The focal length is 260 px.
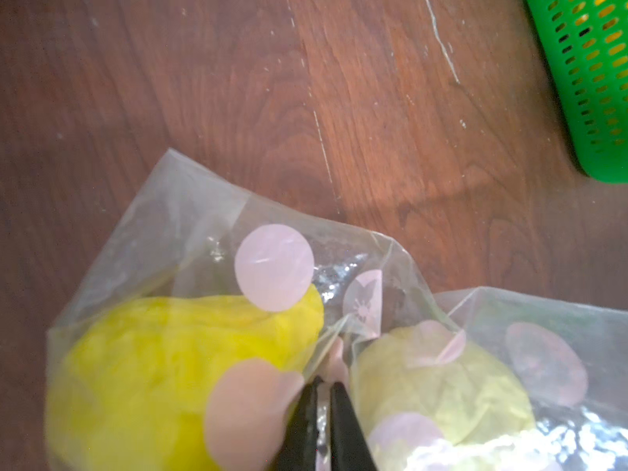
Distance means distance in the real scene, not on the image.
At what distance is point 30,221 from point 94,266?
0.03 metres

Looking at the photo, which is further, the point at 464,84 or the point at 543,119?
the point at 543,119

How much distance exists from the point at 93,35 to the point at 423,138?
16.5 cm

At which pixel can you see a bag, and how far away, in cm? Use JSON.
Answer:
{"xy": [341, 274], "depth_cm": 13.6}

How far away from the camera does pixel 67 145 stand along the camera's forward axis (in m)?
0.11

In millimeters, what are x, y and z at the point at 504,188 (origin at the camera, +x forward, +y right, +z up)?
(179, 134, 31)

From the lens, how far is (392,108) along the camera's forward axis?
0.505 feet

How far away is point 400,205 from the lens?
154mm

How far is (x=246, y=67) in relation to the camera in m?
0.13

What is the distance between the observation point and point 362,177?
0.15 metres

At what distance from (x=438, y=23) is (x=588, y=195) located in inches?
7.03

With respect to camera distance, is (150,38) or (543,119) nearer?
(150,38)

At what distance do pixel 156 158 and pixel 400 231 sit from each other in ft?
0.42

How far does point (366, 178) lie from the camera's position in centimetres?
14.8

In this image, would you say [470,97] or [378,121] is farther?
[470,97]

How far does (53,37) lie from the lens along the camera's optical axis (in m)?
0.11

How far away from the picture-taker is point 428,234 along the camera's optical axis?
159 mm

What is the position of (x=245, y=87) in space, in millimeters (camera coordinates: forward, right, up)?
(130, -33, 67)
